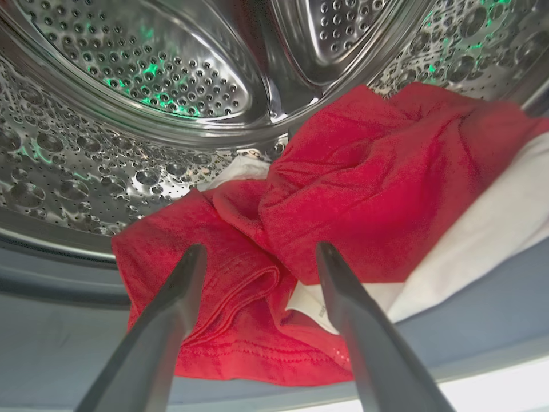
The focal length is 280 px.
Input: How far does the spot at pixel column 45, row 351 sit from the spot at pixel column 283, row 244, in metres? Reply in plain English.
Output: The segment joining the spot at pixel column 283, row 244 and the spot at pixel column 45, row 351 has a length of 0.109m.
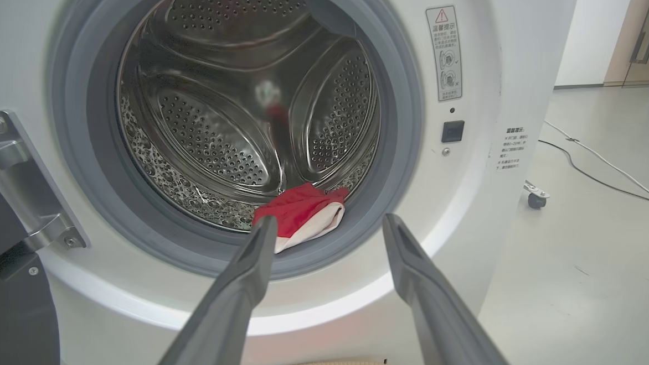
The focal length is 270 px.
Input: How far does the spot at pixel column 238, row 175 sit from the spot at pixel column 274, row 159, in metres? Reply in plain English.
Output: The segment joining the spot at pixel column 274, row 159 and the spot at pixel column 238, row 175 has a length of 0.088m.
